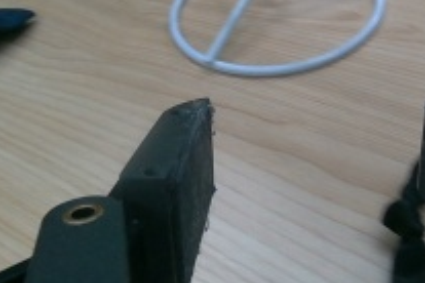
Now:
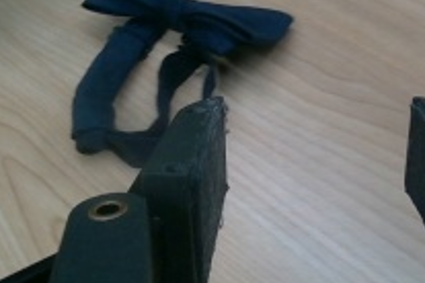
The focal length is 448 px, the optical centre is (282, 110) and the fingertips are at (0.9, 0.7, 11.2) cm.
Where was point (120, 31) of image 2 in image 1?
out of view
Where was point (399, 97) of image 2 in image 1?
[99, 53]
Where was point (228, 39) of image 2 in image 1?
out of view
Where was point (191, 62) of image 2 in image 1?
out of view
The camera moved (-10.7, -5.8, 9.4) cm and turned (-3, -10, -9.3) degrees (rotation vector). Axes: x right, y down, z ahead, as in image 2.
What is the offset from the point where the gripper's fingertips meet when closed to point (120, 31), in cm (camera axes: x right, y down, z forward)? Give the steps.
In image 1: out of view, so can't triangulate
Estimated depth ≈ 22.9 cm
Right of the camera = (x - centre x) × depth / focal length = (120 - 282) × 22.9 / 448 = -8.3 cm
Down from the camera = (y - centre y) × depth / focal length = (31 - 110) × 22.9 / 448 = -4.0 cm
Offset = (right, down, depth) - fingertips = (-8.3, -4.0, 22.9) - (0.9, 0.7, 11.2) = (-9.2, -4.7, 11.7) cm
If I closed now, would that point be between the fingertips? no
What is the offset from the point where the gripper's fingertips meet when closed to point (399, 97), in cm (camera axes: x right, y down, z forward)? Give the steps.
In image 1: (99, 53)
Lens distortion: small
Corrected for the turn = (99, 53) rotated by (3, 10, 9.3) degrees = (196, 11)
Shift in x = 196 - 399 = -203 px
Pixels from centre = 196 - 282 = -86 px
Depth = (focal length × move right - pixels from centre × move ahead) / shift = (448 × (-10.7) - (-86) × 9.4) / (-203) = (-4793.6 - (-808.4)) / (-203) = -3985.2 / (-203) = 19.6 cm
Right of the camera = (x - centre x) × depth / focal length = (399 - 282) × 19.6 / 448 = 5.1 cm
Down from the camera = (y - centre y) × depth / focal length = (97 - 110) × 19.6 / 448 = -0.6 cm
Offset = (right, down, depth) - fingertips = (5.1, -0.6, 19.6) - (0.9, 0.7, 11.2) = (4.2, -1.3, 8.4) cm
If I closed now, would that point be between the fingertips? no
